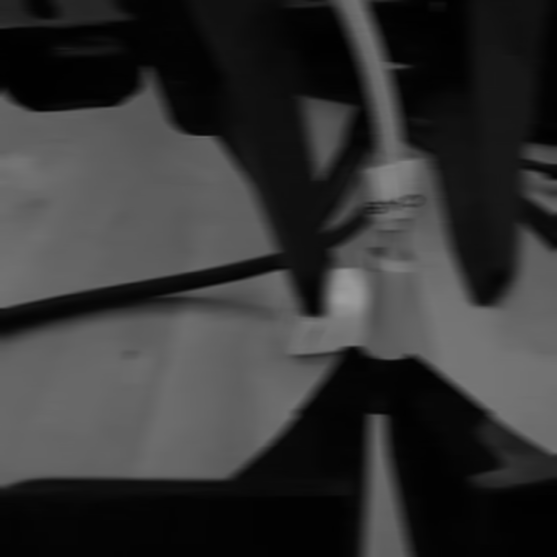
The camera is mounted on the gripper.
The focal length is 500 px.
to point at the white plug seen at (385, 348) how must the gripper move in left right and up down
0.2 centimeters right / 0.9 centimeters up

